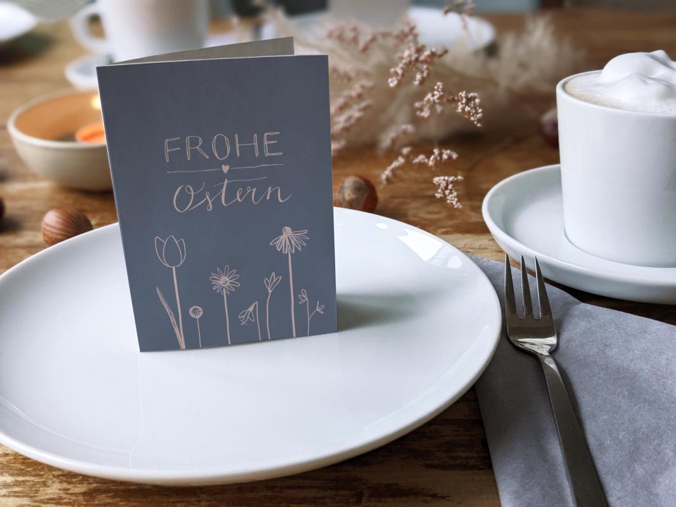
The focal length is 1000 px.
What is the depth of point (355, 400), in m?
0.475
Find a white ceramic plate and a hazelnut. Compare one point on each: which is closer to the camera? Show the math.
White ceramic plate: pixel (425, 25), depth ≈ 105.1 cm
Hazelnut: pixel (63, 224), depth ≈ 64.0 cm
Depths: 64.0 < 105.1
Closer: hazelnut
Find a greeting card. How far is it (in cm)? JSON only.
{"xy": [222, 193], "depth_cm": 50.1}
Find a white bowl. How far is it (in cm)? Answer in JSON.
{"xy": [54, 142], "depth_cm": 69.0}
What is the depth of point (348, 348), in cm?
51.2
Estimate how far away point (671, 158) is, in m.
0.538
